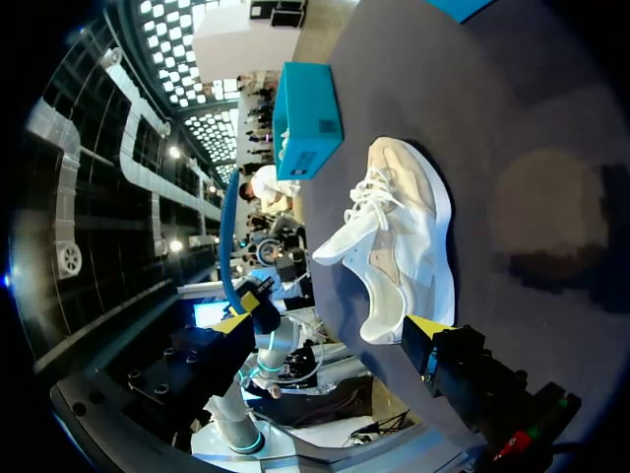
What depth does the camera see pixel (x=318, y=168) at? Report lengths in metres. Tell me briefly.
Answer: Roughly 0.69 m.
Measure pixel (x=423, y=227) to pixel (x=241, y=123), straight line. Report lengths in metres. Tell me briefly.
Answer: Looks like 7.29 m.
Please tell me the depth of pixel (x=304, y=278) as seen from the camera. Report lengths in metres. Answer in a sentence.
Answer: It's about 3.06 m away.
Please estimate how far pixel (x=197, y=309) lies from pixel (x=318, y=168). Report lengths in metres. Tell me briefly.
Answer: Looks like 1.90 m.
